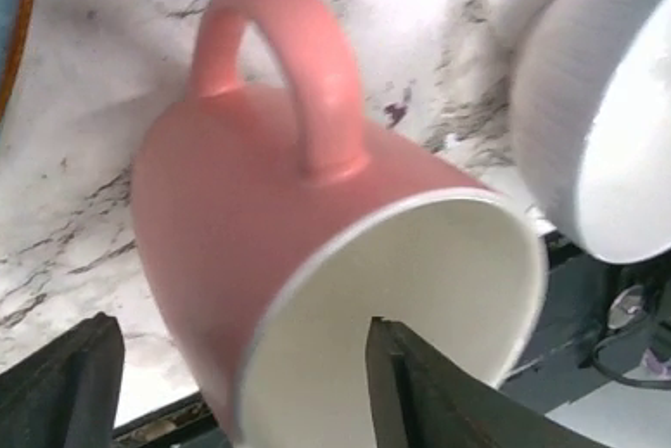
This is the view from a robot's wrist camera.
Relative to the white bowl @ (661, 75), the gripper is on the left.
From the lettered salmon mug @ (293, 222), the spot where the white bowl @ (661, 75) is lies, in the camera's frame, 155 mm right, 66 mm up and 145 mm forward.
